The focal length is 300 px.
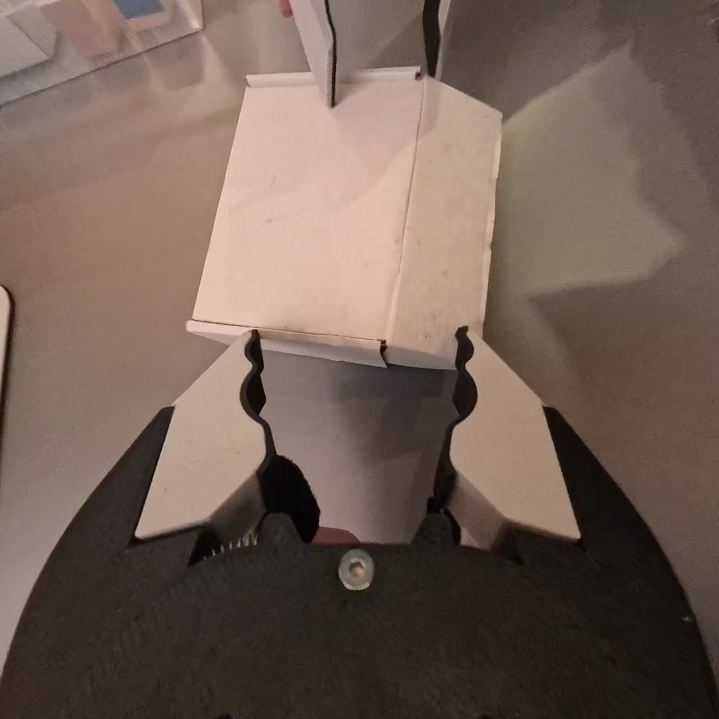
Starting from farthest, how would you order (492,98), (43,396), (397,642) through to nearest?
(43,396) → (492,98) → (397,642)

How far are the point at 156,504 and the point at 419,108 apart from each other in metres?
0.203

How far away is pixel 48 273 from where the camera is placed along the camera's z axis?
0.252 meters

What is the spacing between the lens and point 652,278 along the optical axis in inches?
6.78

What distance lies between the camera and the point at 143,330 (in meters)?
0.226

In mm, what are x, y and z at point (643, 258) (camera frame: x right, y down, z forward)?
(164, -58, 175)

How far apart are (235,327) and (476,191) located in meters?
0.146

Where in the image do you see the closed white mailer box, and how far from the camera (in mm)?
(334, 218), 155 mm

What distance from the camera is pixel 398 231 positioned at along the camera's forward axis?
149 millimetres

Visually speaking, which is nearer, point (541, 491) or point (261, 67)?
point (541, 491)

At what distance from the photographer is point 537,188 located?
19.3cm

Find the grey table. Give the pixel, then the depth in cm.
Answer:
(97,194), 25.8 cm

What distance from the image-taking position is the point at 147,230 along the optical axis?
24.2cm

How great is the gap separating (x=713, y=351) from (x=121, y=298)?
38.3 cm

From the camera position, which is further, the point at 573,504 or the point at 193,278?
the point at 193,278

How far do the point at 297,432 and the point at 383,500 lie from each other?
6.6 centimetres

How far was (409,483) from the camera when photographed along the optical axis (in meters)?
0.176

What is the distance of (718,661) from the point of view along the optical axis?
13.9 cm

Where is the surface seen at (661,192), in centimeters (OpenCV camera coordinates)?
(18.0, -9.9, 17.9)
